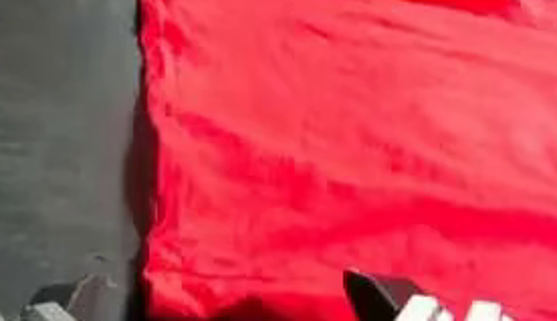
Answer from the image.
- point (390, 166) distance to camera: 367 mm
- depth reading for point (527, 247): 346 mm
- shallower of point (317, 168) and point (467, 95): point (317, 168)
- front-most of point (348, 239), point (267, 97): point (348, 239)
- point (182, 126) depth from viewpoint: 336 mm
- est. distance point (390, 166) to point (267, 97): 80 mm
